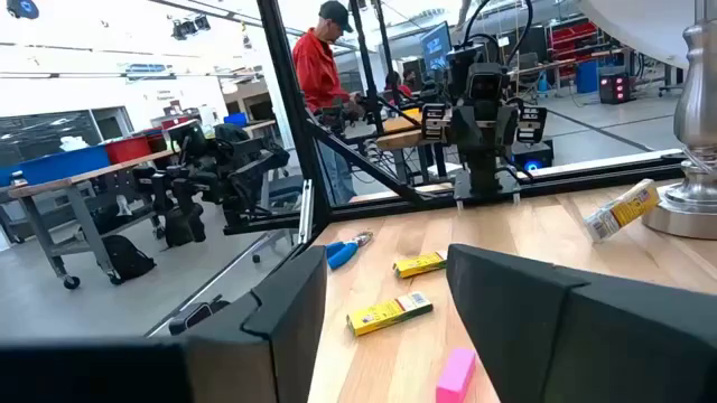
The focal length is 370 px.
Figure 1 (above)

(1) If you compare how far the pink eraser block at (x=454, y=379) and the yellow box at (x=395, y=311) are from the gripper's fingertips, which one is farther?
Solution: the yellow box
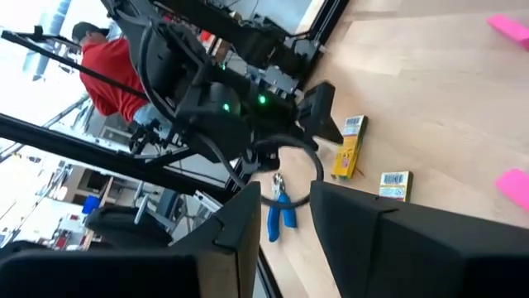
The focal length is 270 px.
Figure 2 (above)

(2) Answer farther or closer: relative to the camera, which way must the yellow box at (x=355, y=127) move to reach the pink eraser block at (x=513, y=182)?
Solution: closer
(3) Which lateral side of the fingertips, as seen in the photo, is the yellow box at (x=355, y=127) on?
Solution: right
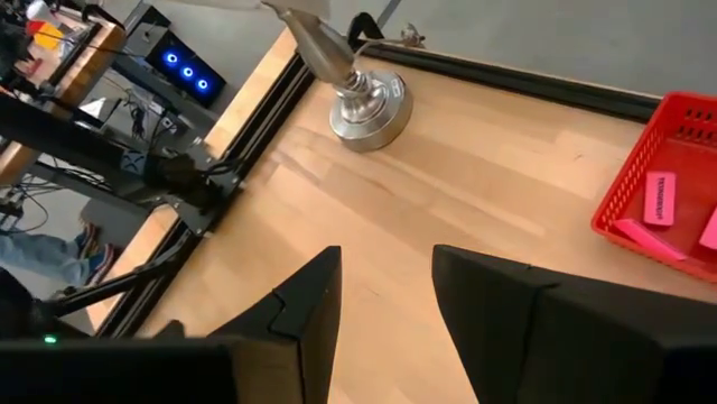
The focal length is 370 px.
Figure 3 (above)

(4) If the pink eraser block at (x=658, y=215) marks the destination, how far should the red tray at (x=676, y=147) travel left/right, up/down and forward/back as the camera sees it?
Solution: 3.7 cm to the left; 6.5 cm down; 2.3 cm back
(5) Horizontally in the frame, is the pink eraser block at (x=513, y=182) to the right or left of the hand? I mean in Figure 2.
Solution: right
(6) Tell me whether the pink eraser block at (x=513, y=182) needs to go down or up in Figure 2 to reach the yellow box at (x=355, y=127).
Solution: up
